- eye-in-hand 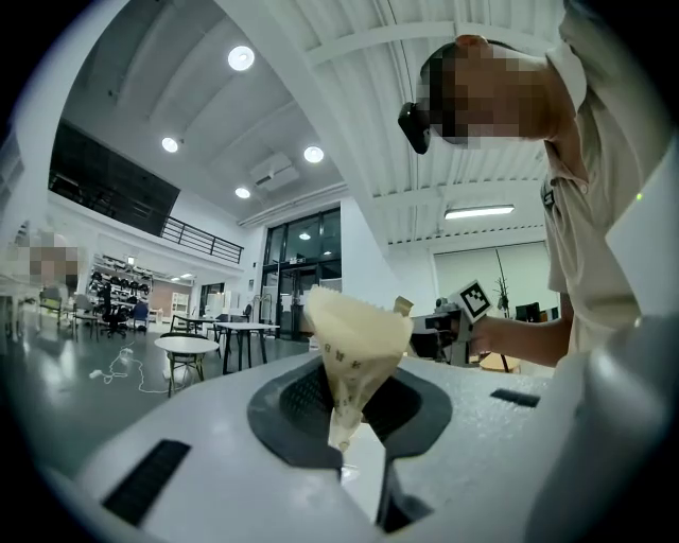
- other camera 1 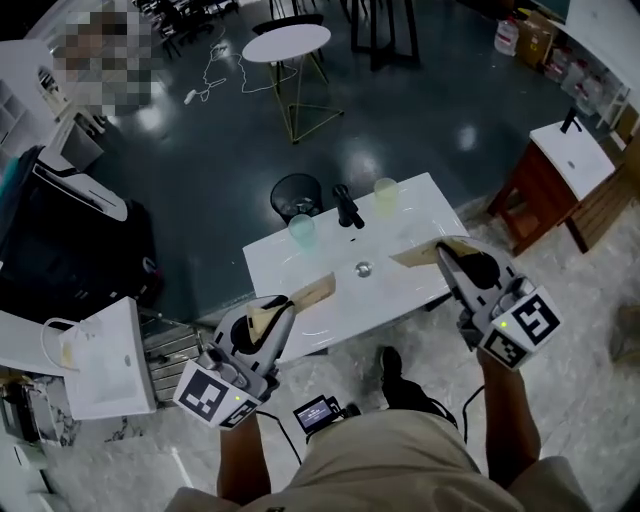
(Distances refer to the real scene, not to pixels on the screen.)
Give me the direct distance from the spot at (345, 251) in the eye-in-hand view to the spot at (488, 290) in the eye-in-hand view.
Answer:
12.9 feet
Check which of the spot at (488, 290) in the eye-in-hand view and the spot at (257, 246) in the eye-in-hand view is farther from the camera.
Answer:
the spot at (257, 246) in the eye-in-hand view
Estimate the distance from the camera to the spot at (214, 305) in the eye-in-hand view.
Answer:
19.8 feet
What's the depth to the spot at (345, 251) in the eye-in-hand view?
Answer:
15.0 feet
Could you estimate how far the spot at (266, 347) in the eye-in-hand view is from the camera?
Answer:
12.1 feet
